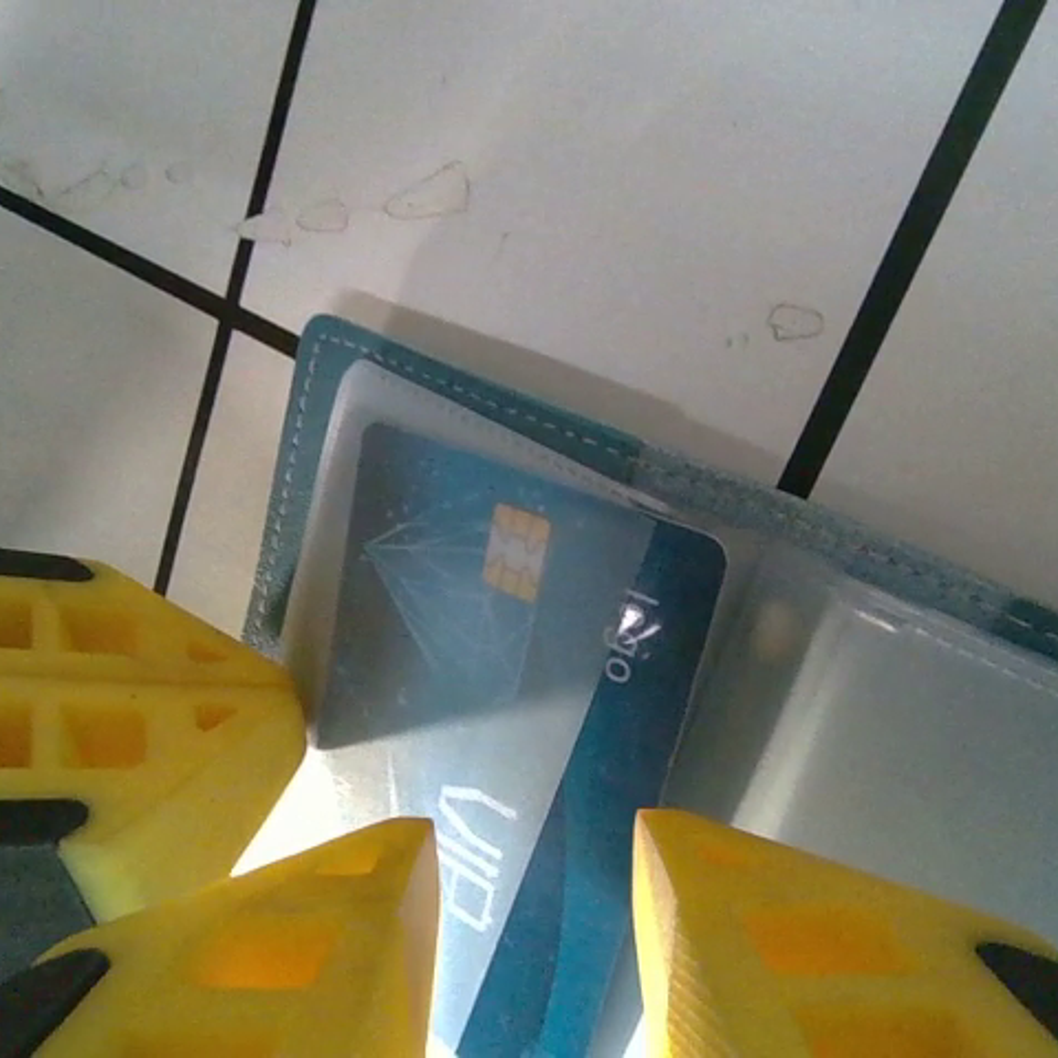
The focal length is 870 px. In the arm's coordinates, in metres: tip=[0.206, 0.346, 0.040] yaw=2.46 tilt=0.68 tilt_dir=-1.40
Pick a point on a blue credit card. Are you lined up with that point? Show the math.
Blue credit card: pixel (521, 633)
Spot straight below the gripper: (601, 812)
Offset right in the picture ≈ -0.010 m
Offset up in the picture ≈ 0.022 m
Picture right, in the arm's axes = (cos(yaw), sin(yaw)) = (cos(2.46), sin(2.46)) = (-0.777, 0.630)
Picture up, in the arm's axes = (-sin(yaw), cos(yaw)) = (-0.630, -0.777)
Move = offset right · picture right + offset up · picture up = -0.010 · (-0.777, 0.630) + 0.022 · (-0.630, -0.777) = (-0.006, -0.023) m
Goal = tip + move = (0.206, 0.346) + (-0.006, -0.023) = (0.200, 0.323) m
Length of the move = √((-0.006)² + (-0.023)²) = 0.024 m
Lined up (within 0.02 m)? 0.024 ≥ 0.02, so no
